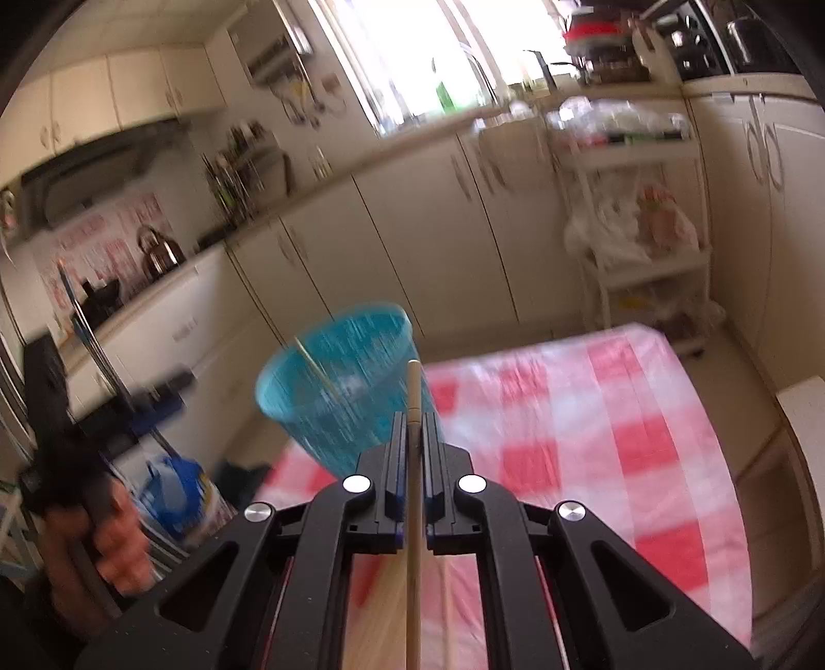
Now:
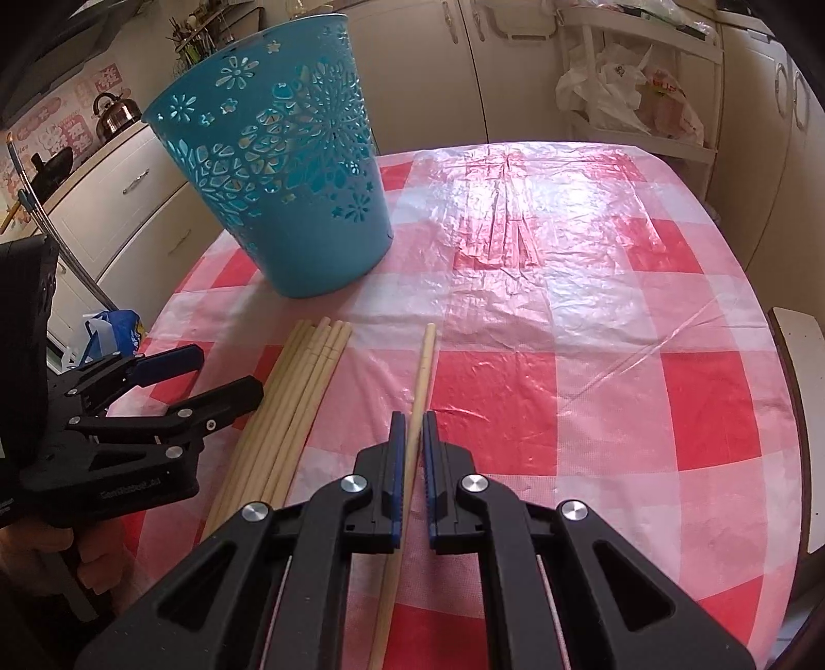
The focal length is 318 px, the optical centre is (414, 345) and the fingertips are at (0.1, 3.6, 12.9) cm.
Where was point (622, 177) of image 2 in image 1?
[624, 376]
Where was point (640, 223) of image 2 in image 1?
[634, 428]
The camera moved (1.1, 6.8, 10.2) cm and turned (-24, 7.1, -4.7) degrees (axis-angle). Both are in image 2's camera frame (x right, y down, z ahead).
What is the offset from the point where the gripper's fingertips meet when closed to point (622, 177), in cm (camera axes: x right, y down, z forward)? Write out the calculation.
In image 1: (624, 376)
Lens distortion: too large to triangulate
Depth by eye ≈ 20.1 cm
Right of the camera ≈ 17.9 cm
Down from the camera ≈ -14.4 cm
From the fingertips = (right, down, depth) - fingertips = (17.9, -14.4, 20.1) - (0.1, 3.6, 12.9) = (17.8, -18.0, 7.2) cm
Is that point where the fingertips would close? no
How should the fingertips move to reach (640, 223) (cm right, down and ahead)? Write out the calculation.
In image 1: (634, 428)
Lens distortion: too large to triangulate
Depth by eye ≈ 16.7 cm
Right of the camera ≈ 15.7 cm
Down from the camera ≈ -8.4 cm
From the fingertips = (right, down, depth) - fingertips = (15.7, -8.4, 16.7) - (0.1, 3.6, 12.9) = (15.6, -12.0, 3.8) cm
Is that point where the fingertips would close? no
